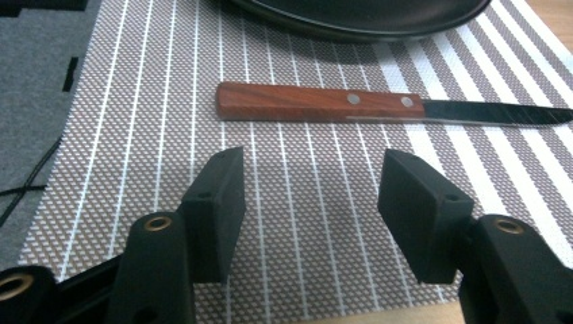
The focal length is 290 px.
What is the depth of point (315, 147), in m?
0.132
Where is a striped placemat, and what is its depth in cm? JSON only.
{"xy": [320, 266], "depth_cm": 10.6}
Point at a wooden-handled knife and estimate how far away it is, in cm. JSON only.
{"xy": [249, 101], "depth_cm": 12.6}
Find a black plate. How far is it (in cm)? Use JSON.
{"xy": [350, 27], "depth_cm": 13.7}
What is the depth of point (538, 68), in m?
0.189
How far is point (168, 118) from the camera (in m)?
0.129
